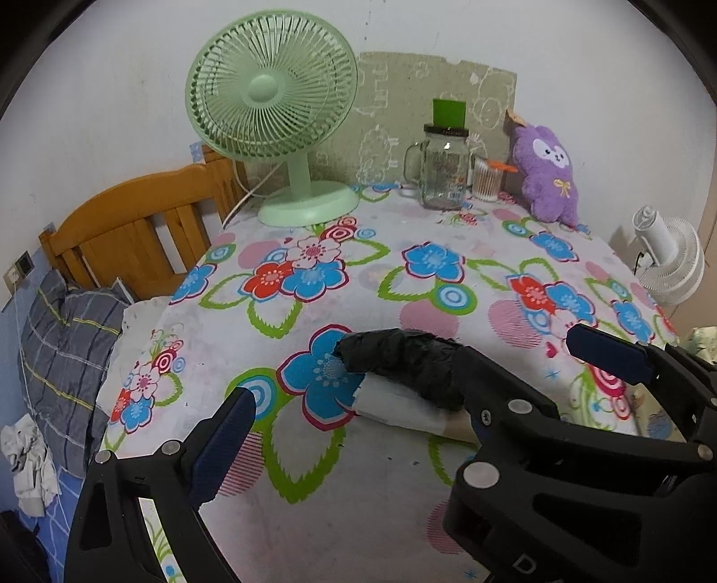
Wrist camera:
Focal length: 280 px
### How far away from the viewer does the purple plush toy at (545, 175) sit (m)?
0.370 m

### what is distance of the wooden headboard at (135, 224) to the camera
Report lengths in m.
0.502 m

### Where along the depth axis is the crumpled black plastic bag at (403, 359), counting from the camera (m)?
0.171 m

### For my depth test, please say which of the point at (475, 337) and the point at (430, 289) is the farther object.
the point at (430, 289)

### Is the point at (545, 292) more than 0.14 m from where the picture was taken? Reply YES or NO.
YES

